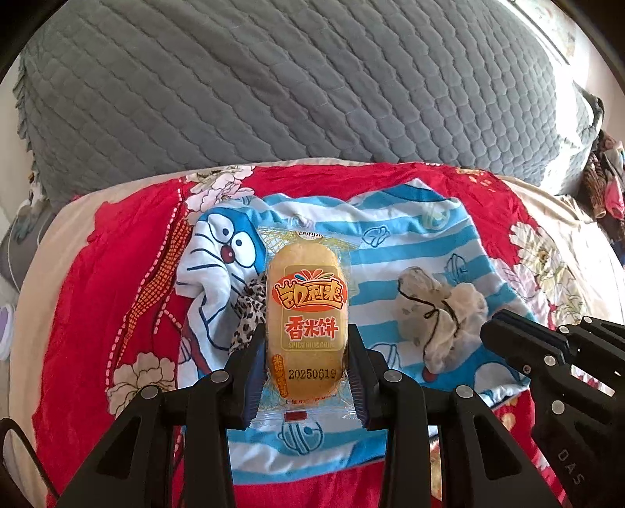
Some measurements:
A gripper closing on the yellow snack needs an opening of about 3.7 cm.
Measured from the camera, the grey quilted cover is 33.5 cm away.
